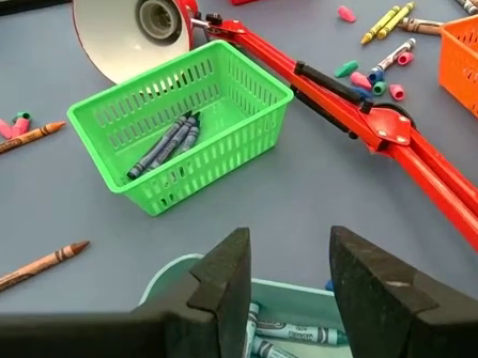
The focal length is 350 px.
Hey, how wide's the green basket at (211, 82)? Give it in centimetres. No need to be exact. 15 centimetres.
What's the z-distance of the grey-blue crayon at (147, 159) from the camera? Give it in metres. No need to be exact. 0.30 metres.
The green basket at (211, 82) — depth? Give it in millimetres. 339 millimetres.
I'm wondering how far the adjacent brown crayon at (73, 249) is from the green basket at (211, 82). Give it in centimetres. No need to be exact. 19 centimetres.
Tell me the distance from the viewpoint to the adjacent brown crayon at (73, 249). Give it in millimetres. 260 millimetres.
